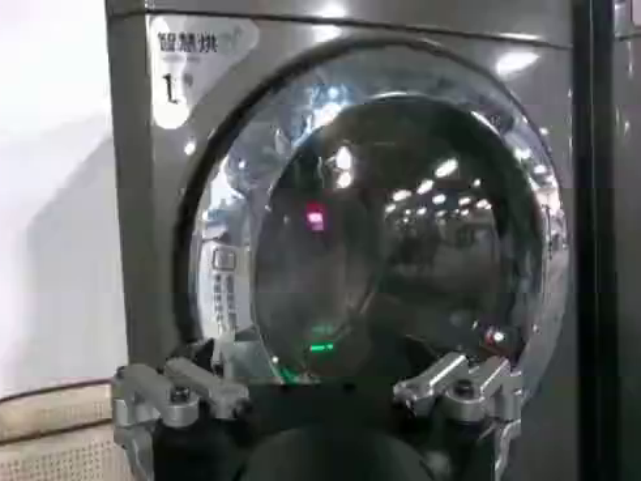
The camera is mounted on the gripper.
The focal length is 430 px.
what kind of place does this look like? it looks like a brightly lit indoor space with a pale wall next to the machine.
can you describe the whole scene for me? a dark grey front-loading laundry machine fills most of the view, with a shiny round door that reflects rows of bright lights. a two-jawed gripper reaches in from the bottom edge. there's a pale wall on the left with part of a beige woven-looking basket below it.
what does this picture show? it shows a gripper in front of the round, glossy door of a dark grey laundry machine.
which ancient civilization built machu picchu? the inca
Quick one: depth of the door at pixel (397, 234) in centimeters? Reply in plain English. It's 64.5 cm away.
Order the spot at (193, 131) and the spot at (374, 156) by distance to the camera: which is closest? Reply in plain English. Pretty sure it's the spot at (193, 131).
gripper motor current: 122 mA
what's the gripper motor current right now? the gripper motor current is 122 mA.
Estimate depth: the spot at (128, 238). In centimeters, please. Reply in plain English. I'd say 50.0 cm.
